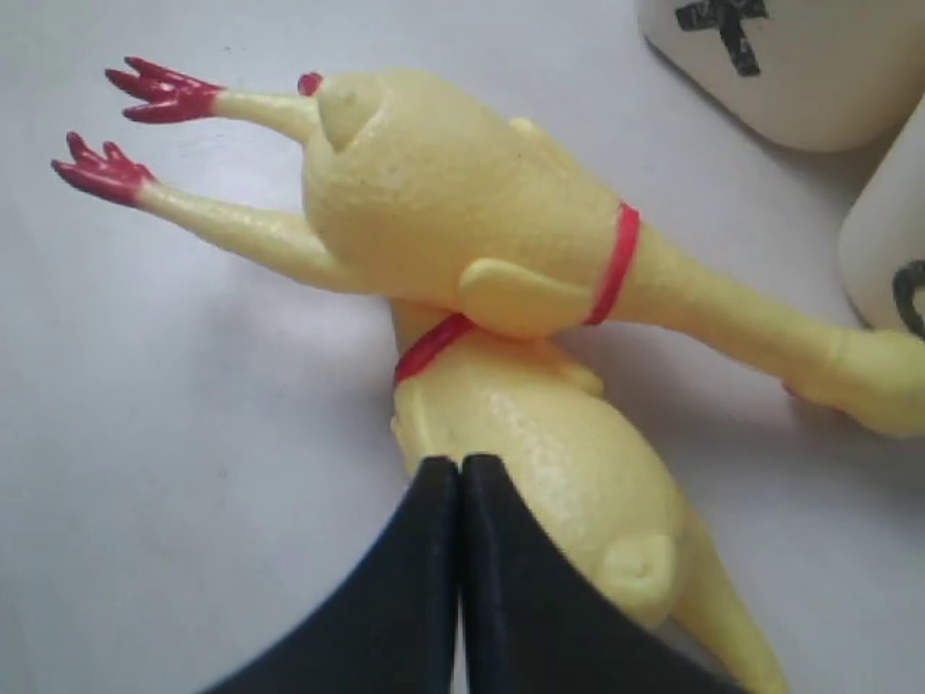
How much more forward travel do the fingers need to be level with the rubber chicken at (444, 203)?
Approx. 12.9 centimeters.
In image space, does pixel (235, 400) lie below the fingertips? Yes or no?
No.
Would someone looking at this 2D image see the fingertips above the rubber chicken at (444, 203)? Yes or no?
No.
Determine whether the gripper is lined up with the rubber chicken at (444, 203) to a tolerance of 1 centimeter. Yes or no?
No.
